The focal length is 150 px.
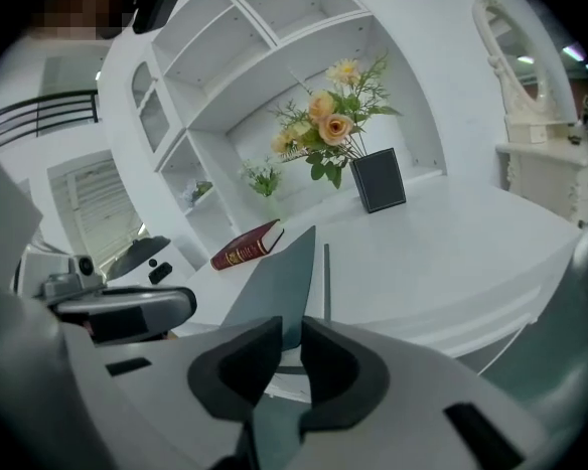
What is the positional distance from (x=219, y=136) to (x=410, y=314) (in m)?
0.83

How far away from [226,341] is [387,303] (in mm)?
143

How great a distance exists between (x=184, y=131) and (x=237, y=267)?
1.776 ft

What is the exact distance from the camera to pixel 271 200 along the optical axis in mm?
599

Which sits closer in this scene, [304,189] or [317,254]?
[317,254]

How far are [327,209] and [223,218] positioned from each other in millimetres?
622

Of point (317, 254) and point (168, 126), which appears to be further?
point (168, 126)

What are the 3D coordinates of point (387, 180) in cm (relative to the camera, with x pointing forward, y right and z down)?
(27.7, 19.1, -11.3)

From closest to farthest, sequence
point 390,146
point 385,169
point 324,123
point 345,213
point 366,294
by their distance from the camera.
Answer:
1. point 366,294
2. point 324,123
3. point 385,169
4. point 345,213
5. point 390,146

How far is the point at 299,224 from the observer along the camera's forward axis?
1.627ft

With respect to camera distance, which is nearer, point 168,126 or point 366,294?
point 366,294

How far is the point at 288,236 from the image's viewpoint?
44.2 centimetres

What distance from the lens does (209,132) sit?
533 millimetres

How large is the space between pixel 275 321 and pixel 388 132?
71.6cm

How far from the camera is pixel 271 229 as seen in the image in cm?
43.3

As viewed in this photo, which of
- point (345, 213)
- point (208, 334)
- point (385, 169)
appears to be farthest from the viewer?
point (345, 213)

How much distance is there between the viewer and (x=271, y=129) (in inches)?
23.30

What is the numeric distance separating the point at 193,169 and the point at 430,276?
1.00 metres

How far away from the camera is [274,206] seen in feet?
1.98

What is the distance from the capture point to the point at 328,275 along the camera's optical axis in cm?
21.0

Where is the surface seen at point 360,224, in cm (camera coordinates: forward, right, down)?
(29.7, 13.7, -2.1)

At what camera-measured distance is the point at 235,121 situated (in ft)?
1.88

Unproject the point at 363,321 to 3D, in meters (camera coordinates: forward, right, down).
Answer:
(0.124, 0.067, 0.082)
